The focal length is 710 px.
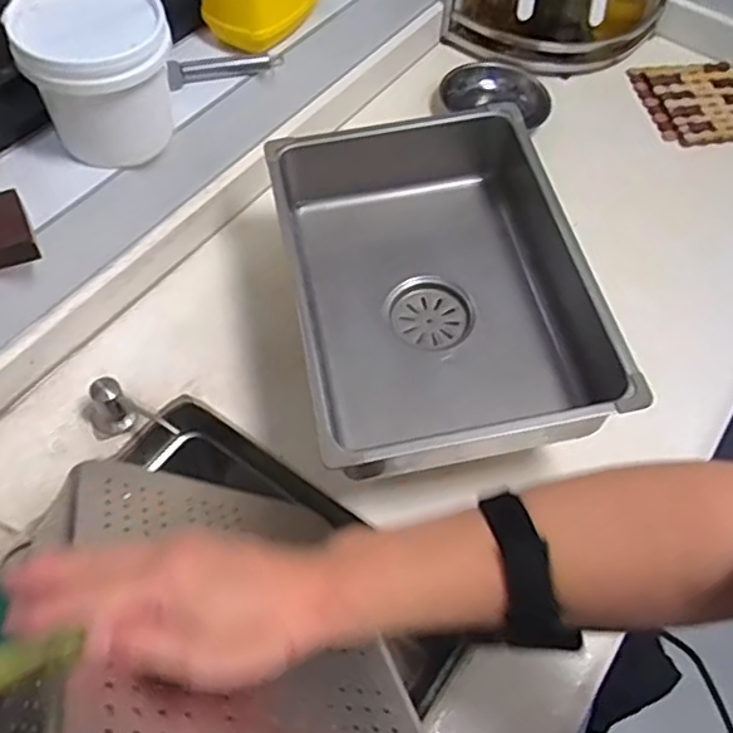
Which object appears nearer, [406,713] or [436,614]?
[436,614]

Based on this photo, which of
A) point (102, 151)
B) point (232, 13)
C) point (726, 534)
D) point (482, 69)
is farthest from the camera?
point (482, 69)

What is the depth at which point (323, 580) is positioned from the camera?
0.372m

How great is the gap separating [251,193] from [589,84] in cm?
46.9

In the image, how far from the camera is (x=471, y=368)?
27.42 inches

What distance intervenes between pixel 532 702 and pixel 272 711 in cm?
27.4

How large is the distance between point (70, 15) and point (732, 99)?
32.53 inches

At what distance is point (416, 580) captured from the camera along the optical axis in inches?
14.38

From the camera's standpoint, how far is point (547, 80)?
3.105ft

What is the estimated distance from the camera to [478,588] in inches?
13.99

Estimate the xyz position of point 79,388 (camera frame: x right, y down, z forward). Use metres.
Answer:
(-0.284, 0.022, 0.703)

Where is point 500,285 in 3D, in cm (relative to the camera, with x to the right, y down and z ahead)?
(13.3, -8.0, 70.4)

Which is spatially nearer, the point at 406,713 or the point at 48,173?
the point at 406,713

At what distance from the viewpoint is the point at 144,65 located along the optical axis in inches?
23.67

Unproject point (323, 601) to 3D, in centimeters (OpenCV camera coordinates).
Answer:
(-2.2, 12.2, 36.8)

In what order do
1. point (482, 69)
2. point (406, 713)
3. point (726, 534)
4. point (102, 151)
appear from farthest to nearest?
point (482, 69)
point (102, 151)
point (406, 713)
point (726, 534)

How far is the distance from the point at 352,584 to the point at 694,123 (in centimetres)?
81.7

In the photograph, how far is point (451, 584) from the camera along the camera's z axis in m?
0.359

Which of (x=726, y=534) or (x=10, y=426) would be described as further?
(x=10, y=426)

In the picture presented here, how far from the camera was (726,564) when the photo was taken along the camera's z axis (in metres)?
0.329

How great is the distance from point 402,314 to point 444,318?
0.043 meters

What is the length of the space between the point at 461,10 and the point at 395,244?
0.454 m

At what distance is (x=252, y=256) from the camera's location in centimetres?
81.7
